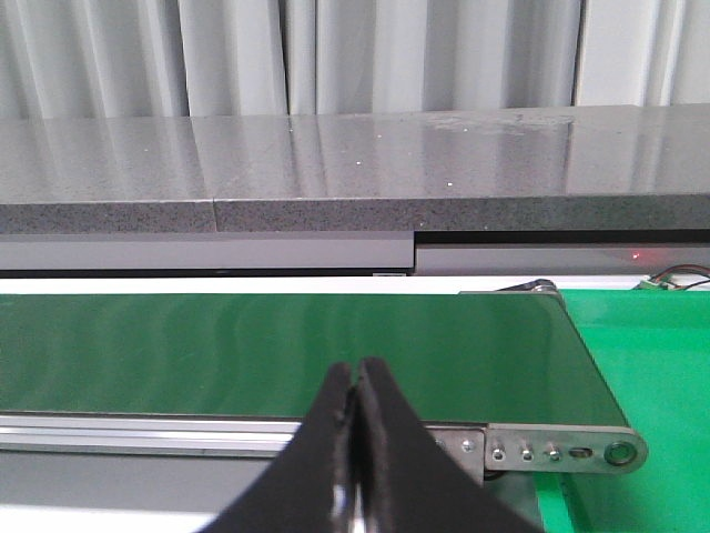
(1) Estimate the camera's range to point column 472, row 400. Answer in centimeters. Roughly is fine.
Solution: ~31 centimeters.
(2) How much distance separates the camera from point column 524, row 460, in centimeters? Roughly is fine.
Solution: ~29 centimeters.
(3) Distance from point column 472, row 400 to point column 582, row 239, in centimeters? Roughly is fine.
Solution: ~36 centimeters.
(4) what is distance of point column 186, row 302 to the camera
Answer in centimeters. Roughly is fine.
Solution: ~44 centimeters.
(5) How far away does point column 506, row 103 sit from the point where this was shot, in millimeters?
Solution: ~1139 millimeters.
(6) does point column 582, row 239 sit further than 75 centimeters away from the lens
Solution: Nope.
